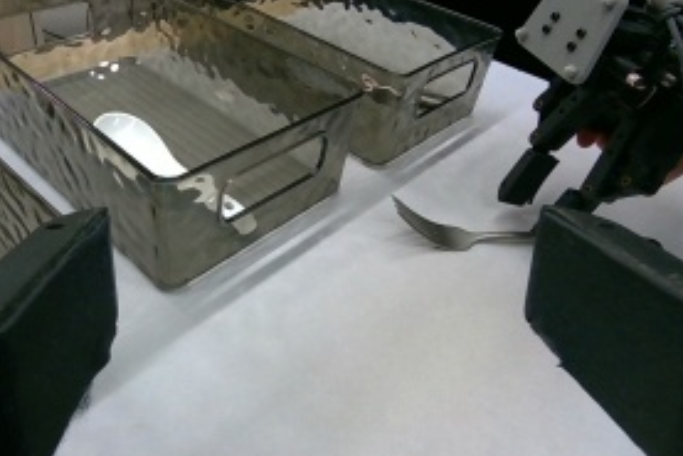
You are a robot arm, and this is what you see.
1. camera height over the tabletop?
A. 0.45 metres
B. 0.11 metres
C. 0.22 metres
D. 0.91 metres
C
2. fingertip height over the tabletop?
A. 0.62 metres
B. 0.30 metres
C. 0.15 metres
C
